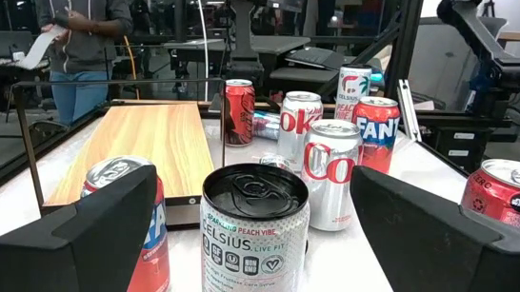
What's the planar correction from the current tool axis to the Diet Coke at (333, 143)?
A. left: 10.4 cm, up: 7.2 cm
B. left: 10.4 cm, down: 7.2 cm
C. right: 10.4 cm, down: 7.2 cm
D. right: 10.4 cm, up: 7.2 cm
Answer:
C.
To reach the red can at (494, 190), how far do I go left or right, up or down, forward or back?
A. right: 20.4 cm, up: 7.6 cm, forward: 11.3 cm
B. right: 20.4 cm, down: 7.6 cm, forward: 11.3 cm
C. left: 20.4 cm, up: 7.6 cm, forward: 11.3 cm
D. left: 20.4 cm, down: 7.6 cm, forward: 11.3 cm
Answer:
B.
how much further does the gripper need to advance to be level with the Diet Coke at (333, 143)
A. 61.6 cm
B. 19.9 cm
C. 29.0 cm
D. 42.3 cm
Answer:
B.
